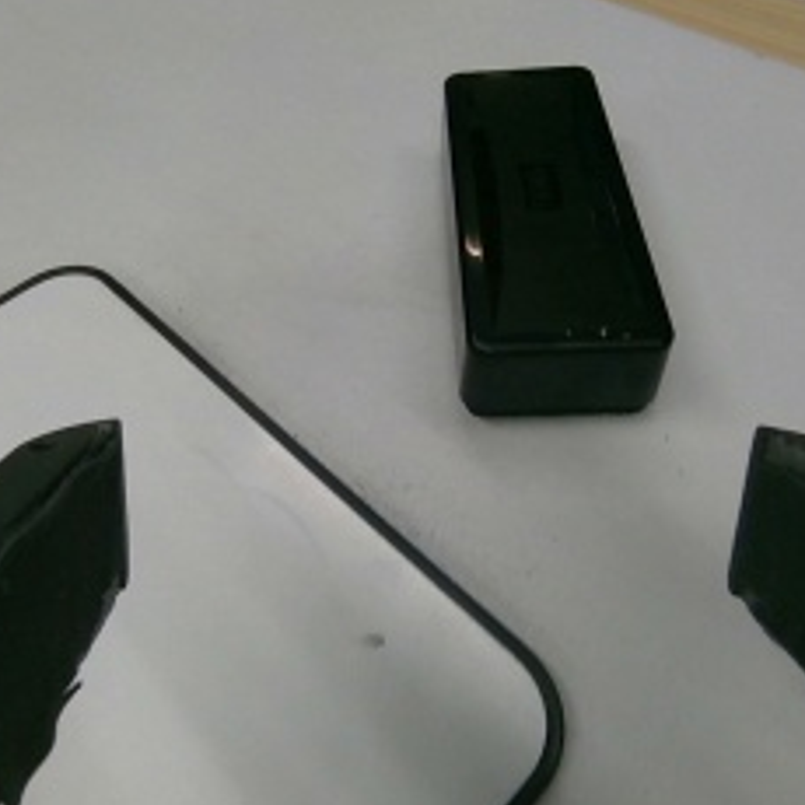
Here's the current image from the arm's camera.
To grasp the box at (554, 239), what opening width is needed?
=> Roughly 1.9 inches
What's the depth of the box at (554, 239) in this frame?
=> Roughly 7.8 inches
